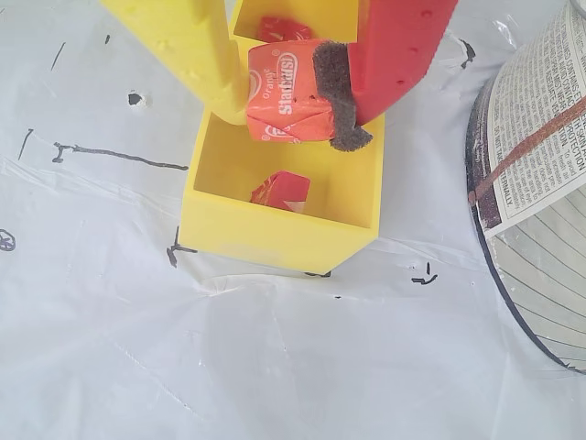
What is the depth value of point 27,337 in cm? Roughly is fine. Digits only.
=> 13
